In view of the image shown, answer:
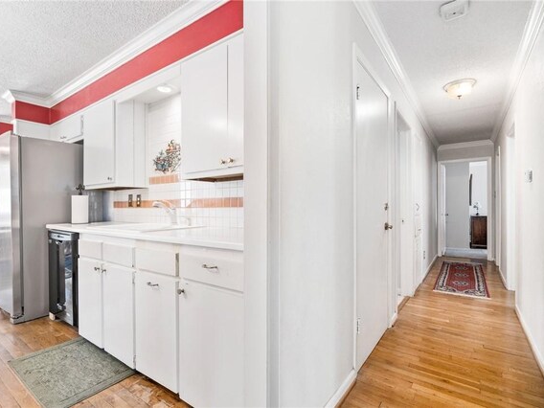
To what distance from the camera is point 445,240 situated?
7333mm

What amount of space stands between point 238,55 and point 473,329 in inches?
116

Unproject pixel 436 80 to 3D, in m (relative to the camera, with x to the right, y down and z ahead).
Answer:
(1.74, -1.30, 2.97)

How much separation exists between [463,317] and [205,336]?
2.64 metres

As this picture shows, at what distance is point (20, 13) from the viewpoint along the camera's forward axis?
7.35 ft

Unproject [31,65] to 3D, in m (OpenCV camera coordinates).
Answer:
(-2.50, -1.44, 3.04)

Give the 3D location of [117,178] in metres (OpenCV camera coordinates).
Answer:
(-1.50, -0.25, 2.83)

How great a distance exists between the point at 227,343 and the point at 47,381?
1.41m

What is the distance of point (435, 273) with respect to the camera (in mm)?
4568

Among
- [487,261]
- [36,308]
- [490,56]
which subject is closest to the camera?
[490,56]

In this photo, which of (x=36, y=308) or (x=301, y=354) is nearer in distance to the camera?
(x=301, y=354)

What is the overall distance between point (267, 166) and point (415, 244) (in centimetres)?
316

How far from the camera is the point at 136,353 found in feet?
5.93

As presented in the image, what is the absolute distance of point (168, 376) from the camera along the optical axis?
5.29 ft

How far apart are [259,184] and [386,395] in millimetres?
1500

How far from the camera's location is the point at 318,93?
1358 millimetres

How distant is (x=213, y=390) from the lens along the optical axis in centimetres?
138

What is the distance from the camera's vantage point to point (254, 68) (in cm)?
108

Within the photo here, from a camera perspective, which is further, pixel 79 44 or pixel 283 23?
pixel 79 44

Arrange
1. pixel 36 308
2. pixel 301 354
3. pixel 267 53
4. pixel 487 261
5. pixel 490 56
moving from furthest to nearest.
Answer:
pixel 487 261, pixel 36 308, pixel 490 56, pixel 301 354, pixel 267 53

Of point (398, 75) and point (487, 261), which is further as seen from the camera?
point (487, 261)

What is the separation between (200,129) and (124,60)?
1495 millimetres

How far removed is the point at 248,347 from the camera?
110 centimetres
